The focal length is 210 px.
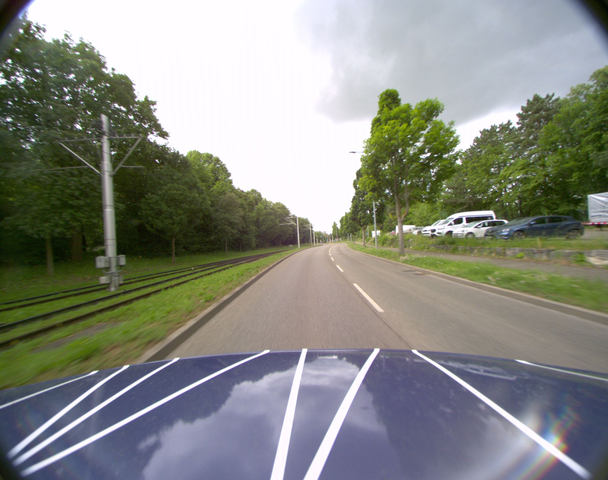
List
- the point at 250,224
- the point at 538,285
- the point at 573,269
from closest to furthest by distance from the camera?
the point at 538,285 < the point at 573,269 < the point at 250,224

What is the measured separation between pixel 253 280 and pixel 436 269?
25.5ft

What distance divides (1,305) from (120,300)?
5.18 meters

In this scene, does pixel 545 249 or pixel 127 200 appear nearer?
pixel 545 249

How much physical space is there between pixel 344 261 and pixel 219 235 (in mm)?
26190

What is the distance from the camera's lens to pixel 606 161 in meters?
15.5

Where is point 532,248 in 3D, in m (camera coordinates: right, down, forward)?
(10.12, 0.26, 9.51)

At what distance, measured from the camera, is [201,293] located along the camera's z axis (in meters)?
6.69

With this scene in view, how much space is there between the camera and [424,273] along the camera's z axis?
909 cm

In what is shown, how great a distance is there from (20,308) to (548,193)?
1758 inches

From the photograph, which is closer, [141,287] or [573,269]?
[573,269]

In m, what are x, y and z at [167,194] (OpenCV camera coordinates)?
(-12.23, -4.22, 18.93)

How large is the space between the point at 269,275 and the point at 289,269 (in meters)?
2.13

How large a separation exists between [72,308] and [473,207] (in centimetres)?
5067

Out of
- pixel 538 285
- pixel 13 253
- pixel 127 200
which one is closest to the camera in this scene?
pixel 538 285

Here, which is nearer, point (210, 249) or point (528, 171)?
point (528, 171)

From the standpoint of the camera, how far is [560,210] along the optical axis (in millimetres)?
22759

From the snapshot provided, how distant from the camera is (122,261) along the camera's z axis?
1022cm

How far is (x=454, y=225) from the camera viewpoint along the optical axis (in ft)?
60.0

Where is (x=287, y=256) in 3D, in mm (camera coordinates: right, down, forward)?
(-1768, 1408, 21115)

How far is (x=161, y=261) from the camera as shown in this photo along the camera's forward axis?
2295 cm

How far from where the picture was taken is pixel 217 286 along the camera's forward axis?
780 centimetres

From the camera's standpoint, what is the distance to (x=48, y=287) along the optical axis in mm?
11517
